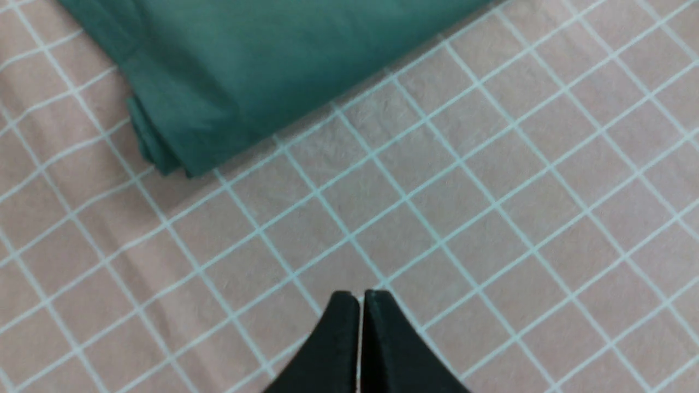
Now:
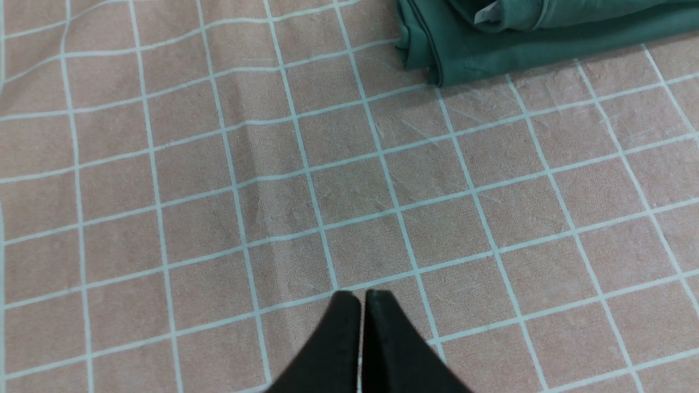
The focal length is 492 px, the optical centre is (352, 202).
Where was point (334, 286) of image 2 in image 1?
[259, 368]
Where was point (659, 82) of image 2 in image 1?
[475, 78]
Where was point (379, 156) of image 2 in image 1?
[258, 235]
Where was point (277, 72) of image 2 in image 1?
[133, 185]
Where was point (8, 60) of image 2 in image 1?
out of view
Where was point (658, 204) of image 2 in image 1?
[500, 194]
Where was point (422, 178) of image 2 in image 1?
[302, 242]
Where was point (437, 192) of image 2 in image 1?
[319, 251]
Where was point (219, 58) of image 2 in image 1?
[71, 193]
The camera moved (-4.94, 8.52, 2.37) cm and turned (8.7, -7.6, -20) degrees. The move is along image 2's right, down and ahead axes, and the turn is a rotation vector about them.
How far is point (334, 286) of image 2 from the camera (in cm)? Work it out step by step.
Same point in image 1: (259, 368)
Lens distortion: small
With the camera's turn undone = (259, 368) rotated by (-8.7, 7.6, 20) degrees = (255, 416)
Parallax in y = 416 - 286 = 130 px
Pixels from centre = 416 - 202 = 214 px
Depth = (focal length × move down - pixels from centre × move ahead) / parallax = (492 × 8.52 - 214 × 2.37) / 130 = (4191.84 - 507.18) / 130 = 3684.66 / 130 = 28.3 cm
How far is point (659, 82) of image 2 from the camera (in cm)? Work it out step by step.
Same point in image 1: (475, 78)
Lens distortion: small
With the camera's turn undone = (475, 78) rotated by (-8.7, 7.6, 20) degrees = (566, 212)
Parallax in y = 212 - 82 = 130 px
Pixels from centre = 212 - 202 = 10 px
Depth = (focal length × move down - pixels from centre × move ahead) / parallax = (492 × 8.52 - 10 × 2.37) / 130 = (4191.84 - 23.7) / 130 = 4168.14 / 130 = 32.1 cm
